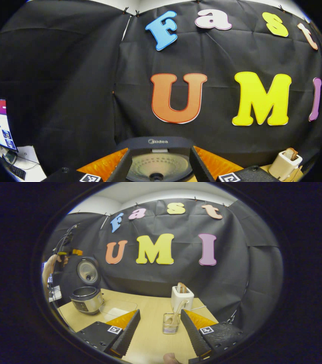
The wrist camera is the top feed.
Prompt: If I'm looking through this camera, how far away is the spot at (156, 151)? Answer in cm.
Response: It's 18.5 cm away.

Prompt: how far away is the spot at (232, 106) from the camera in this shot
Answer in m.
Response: Around 0.484 m.

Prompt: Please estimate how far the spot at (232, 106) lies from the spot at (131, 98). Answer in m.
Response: It's about 0.567 m.

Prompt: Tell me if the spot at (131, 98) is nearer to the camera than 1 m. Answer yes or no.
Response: Yes

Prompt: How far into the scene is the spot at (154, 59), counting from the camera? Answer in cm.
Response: Somewhere near 72.9 cm.

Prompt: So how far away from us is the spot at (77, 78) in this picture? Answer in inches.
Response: 24.1 in, roughly.

